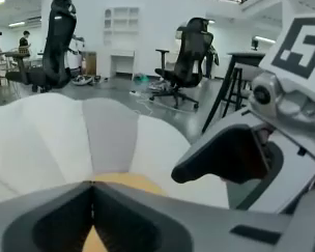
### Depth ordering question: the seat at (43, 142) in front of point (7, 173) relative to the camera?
no

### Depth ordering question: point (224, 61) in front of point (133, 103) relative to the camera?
no

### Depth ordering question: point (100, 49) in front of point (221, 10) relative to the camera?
yes

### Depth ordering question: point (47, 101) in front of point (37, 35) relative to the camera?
yes

